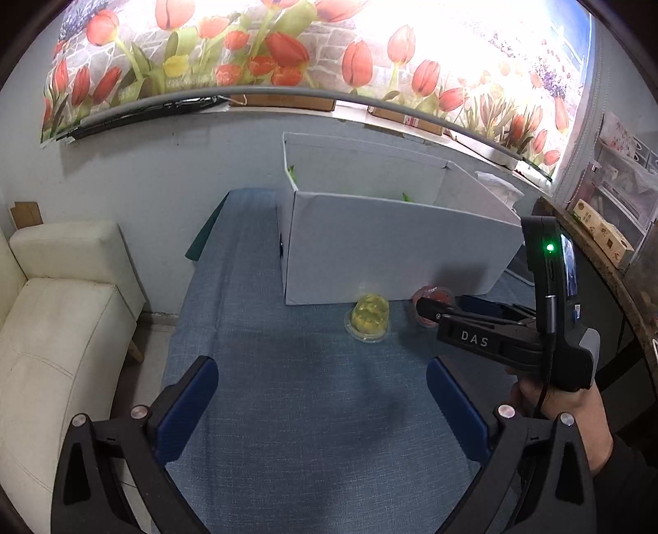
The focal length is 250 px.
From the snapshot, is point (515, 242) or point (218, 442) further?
point (515, 242)

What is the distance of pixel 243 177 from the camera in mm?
490

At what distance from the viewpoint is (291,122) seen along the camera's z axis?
16.51 inches

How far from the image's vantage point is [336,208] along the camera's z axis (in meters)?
0.18

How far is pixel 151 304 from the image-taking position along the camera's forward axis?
29.75 inches

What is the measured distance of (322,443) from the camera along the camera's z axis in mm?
160

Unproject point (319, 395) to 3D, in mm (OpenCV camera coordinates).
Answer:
(-4, 89, 188)

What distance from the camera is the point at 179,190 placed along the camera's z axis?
48.4cm

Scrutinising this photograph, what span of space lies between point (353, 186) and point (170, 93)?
0.38 m

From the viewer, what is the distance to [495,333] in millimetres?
136

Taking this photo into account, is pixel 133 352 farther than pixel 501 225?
Yes

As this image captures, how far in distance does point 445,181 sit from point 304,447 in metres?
0.44

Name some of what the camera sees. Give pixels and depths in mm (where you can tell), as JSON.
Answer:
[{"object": "red cup", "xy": [429, 293], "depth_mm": 243}, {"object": "cream sofa", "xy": [61, 295]}, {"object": "tissue pack", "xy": [497, 184], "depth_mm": 345}, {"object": "white box", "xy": [390, 242], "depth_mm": 209}, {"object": "yellow cup", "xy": [367, 316], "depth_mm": 227}]

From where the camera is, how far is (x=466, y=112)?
408mm

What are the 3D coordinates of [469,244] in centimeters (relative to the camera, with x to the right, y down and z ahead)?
(14.8, -4.1, 22.8)

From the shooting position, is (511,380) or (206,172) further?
(206,172)

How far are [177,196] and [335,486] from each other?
0.61 metres

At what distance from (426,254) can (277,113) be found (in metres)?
0.40
